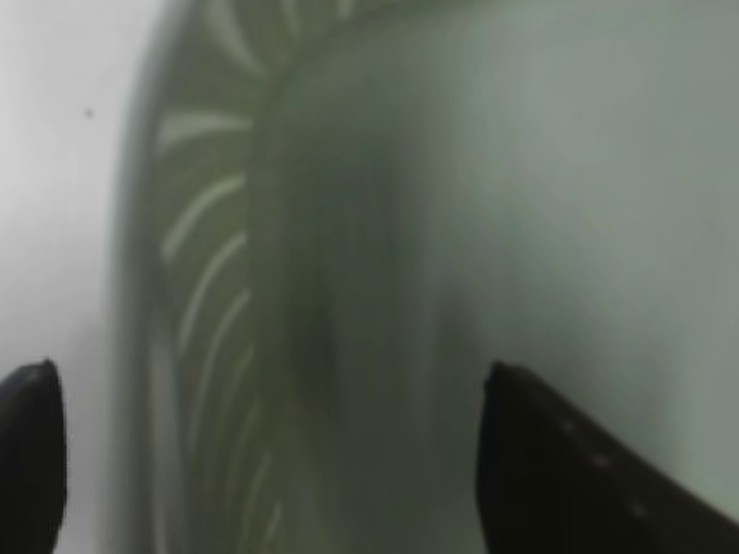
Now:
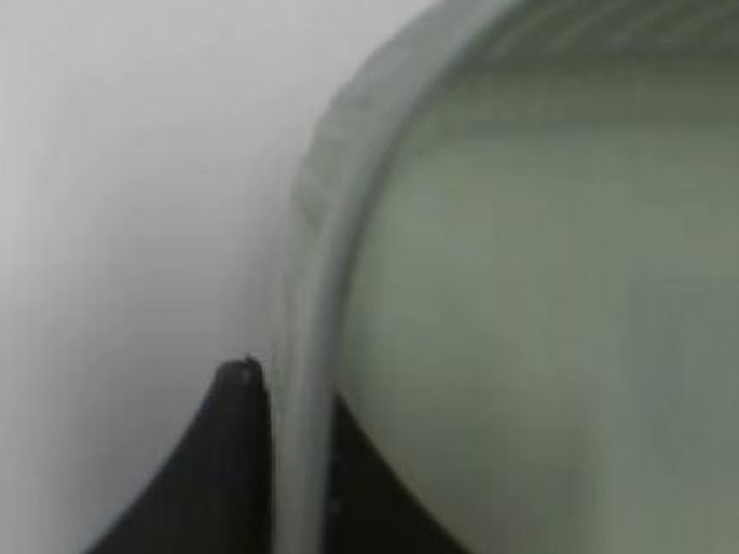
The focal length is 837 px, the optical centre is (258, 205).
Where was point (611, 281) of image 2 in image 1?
out of view
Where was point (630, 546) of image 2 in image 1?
out of view
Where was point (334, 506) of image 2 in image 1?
on the gripper
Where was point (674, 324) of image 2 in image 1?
out of view
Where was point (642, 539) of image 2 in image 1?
out of view
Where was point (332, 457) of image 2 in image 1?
on the gripper
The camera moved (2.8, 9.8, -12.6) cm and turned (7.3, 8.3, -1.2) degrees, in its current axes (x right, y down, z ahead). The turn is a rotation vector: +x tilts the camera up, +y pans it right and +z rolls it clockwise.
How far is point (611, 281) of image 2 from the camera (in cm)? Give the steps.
Same point in image 1: out of view, so can't triangulate
Depth by eye ≈ 18.9 cm
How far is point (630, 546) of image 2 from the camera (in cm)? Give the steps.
Same point in image 1: out of view, so can't triangulate
Depth by eye ≈ 19.2 cm
